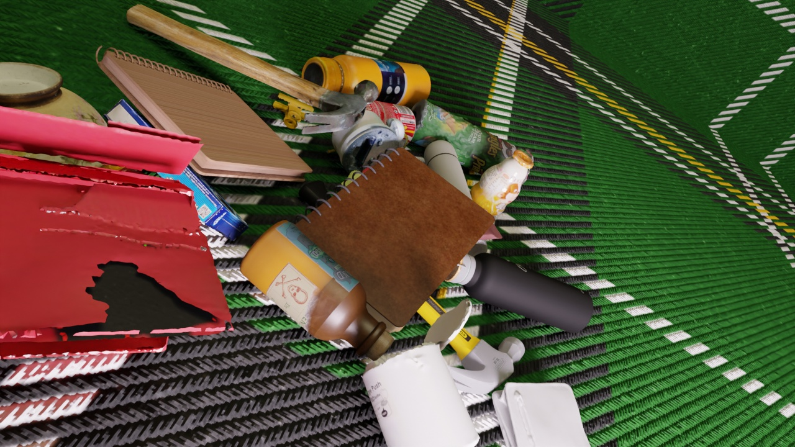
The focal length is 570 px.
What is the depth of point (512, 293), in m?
0.70
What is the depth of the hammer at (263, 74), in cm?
73.2
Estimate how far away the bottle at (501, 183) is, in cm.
87.7
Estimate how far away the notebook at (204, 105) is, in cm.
62.5
